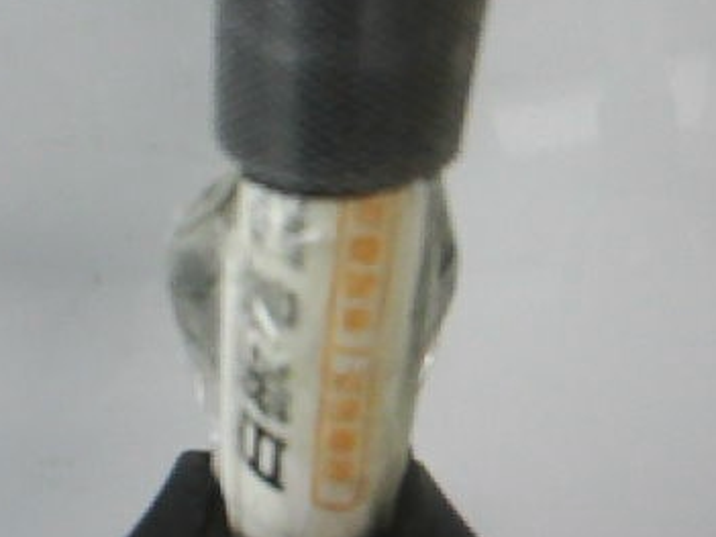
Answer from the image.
The z-distance from the camera to the point at x=103, y=248 is 17 centimeters.
The point at x=500, y=384 and the point at x=370, y=117 are 16 centimeters apart.
From where the picture was taken, the point at x=694, y=360 is about 23 centimeters away.
